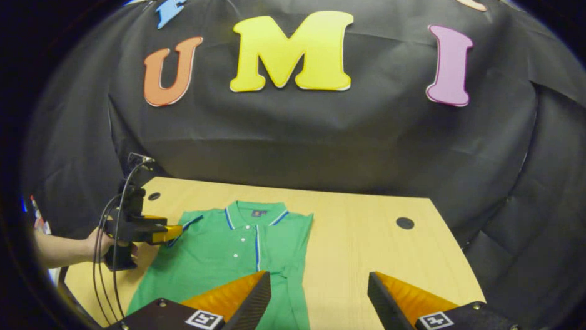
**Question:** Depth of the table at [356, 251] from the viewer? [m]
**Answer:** 0.384 metres from the camera.

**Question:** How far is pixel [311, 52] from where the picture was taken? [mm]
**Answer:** Its depth is about 467 millimetres.

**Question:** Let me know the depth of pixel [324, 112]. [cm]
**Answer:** Roughly 52.5 centimetres from the viewpoint.

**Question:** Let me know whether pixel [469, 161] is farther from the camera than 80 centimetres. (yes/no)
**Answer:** no

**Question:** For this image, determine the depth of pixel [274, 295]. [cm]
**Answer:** Estimated at 28.7 centimetres.

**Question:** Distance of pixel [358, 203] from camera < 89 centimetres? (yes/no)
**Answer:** yes

